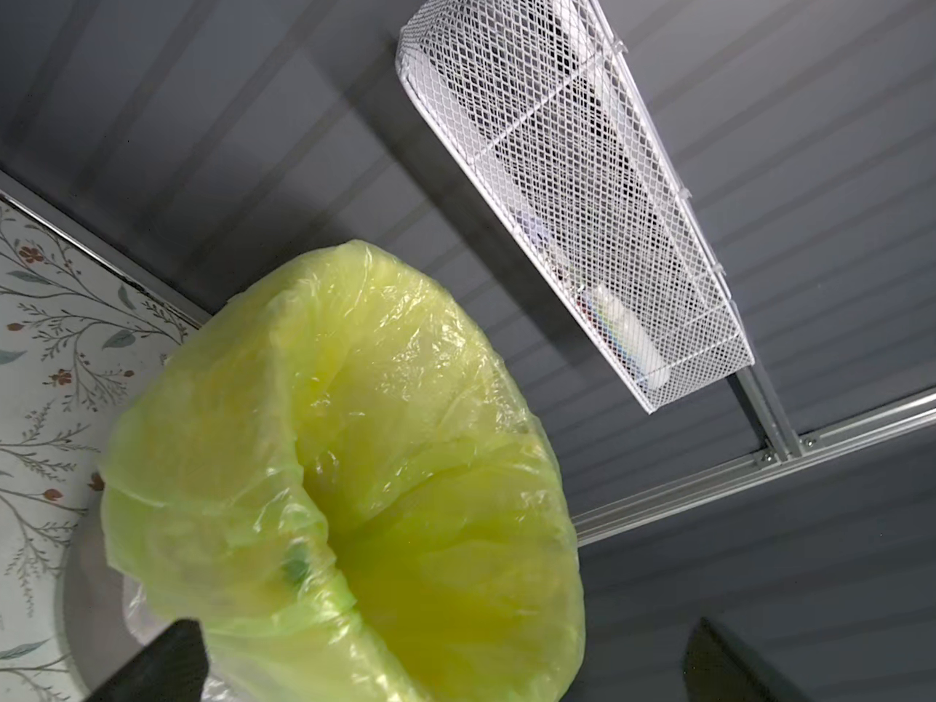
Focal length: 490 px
What advance is still needed to bring the fingertips level with the yellow-green bag at column 334, row 500 in cm? Format: JSON
Answer:
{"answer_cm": 25.9}
What's the horizontal offset of the yellow-green bag at column 334, row 500 from the tool tip in this view in cm? Format: JSON Use signs: + is right.
Answer:
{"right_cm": -9.1}
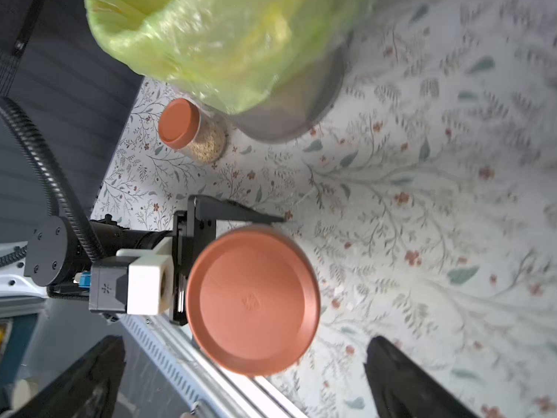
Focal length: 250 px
What advance is still needed to bring the fingertips level with the terracotta lid at column 251, row 289 in cm? Format: JSON
Answer:
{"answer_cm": 5.1}
What's the horizontal offset of the jar at column 189, row 131 from the tool tip in this view in cm? Format: JSON Positive means right.
Answer:
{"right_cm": -10.1}
